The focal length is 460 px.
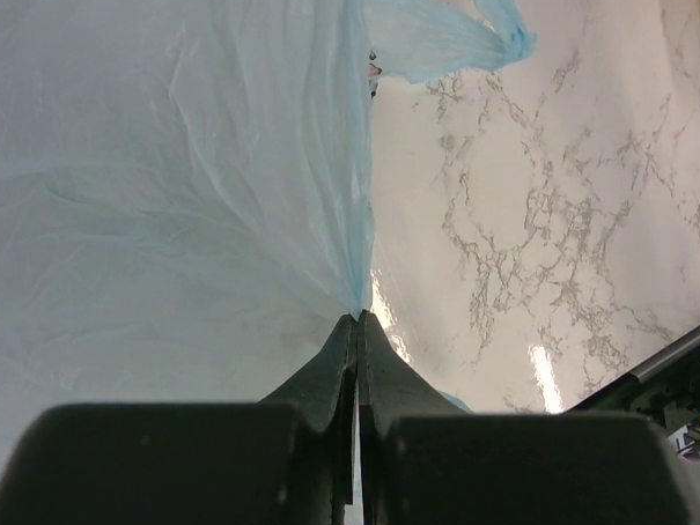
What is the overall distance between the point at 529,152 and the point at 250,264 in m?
0.24

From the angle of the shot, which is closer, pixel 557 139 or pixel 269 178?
pixel 269 178

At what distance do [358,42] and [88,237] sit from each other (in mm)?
213

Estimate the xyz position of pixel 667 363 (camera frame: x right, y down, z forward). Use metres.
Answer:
(0.324, 0.103, 0.450)

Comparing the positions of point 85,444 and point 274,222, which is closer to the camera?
point 85,444

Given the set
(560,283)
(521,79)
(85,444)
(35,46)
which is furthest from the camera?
(560,283)

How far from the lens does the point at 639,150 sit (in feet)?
1.31

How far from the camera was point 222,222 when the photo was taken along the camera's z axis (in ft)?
0.98

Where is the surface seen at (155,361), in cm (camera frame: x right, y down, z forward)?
(-13.1, 6.7, 30.8)

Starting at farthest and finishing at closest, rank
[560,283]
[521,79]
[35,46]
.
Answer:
[560,283], [521,79], [35,46]

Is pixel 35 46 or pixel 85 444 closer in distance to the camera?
pixel 85 444

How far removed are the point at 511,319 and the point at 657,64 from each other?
0.851 ft

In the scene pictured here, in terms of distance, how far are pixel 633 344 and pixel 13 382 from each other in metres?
0.51

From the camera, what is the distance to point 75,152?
0.27 meters

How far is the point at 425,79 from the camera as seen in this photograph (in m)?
0.33

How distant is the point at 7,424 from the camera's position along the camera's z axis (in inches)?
11.44

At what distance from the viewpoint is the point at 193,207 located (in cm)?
29.3

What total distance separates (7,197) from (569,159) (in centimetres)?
40.5

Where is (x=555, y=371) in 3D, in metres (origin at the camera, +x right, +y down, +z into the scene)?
(0.191, 0.102, 0.414)

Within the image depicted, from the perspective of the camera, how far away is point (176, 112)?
282 millimetres

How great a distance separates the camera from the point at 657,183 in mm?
411

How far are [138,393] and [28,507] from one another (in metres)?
0.31

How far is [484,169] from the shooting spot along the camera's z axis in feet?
1.17
